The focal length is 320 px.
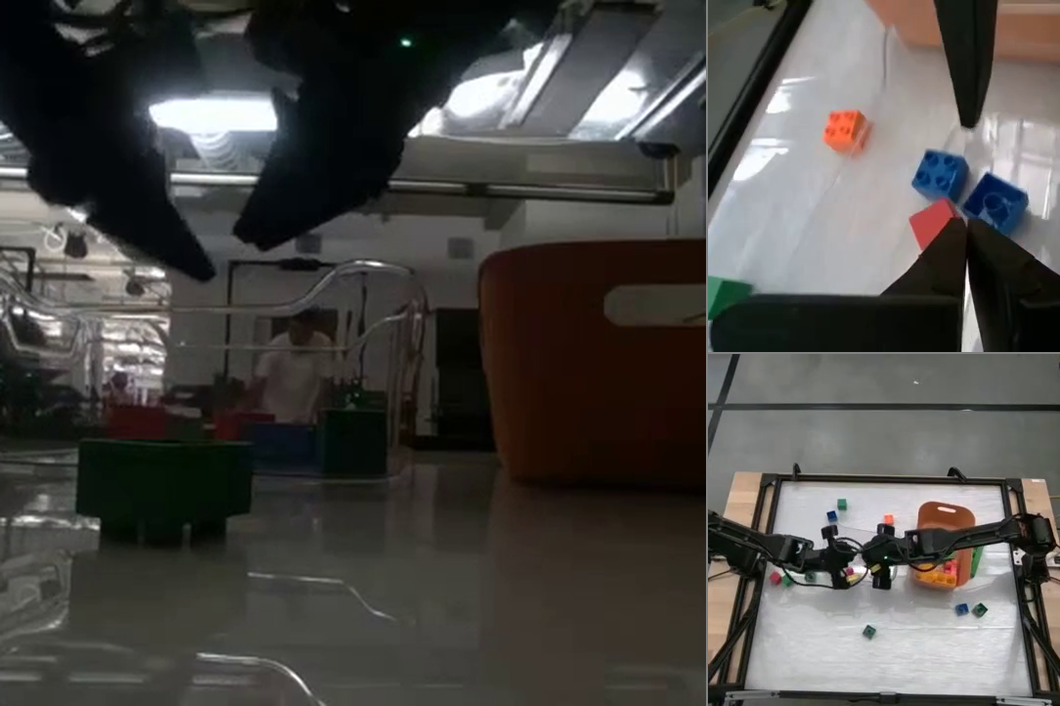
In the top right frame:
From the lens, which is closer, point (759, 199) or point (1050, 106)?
point (1050, 106)

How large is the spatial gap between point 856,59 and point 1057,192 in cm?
26.6

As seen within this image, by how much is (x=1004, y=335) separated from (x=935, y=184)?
0.549 feet

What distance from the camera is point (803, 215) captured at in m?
0.305

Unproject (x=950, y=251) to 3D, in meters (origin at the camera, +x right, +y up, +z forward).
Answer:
(0.016, -0.019, 0.076)

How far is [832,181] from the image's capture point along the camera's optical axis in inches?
12.08

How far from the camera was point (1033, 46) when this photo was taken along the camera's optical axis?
9.49 inches

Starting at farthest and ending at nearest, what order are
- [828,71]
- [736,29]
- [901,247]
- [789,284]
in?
[736,29] > [828,71] > [789,284] > [901,247]

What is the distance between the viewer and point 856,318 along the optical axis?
0.036 meters

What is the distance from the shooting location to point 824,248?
27.8 cm

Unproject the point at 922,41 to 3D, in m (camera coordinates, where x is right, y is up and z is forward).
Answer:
(0.038, 0.130, 0.305)

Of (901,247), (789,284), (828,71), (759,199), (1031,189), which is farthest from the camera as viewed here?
(828,71)

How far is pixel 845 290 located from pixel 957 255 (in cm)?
19.8

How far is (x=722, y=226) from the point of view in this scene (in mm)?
349

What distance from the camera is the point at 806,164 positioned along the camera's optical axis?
0.332 metres

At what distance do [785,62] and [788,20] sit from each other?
0.068 metres

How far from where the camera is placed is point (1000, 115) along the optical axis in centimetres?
25.2

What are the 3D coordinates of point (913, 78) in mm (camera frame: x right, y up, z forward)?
(30, 97, 316)

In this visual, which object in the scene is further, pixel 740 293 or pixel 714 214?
pixel 714 214

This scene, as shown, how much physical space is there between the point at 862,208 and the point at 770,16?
2622 mm

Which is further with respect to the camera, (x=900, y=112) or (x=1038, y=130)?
(x=900, y=112)

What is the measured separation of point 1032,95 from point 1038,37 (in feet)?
0.144

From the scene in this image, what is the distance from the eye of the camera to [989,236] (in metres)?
0.085
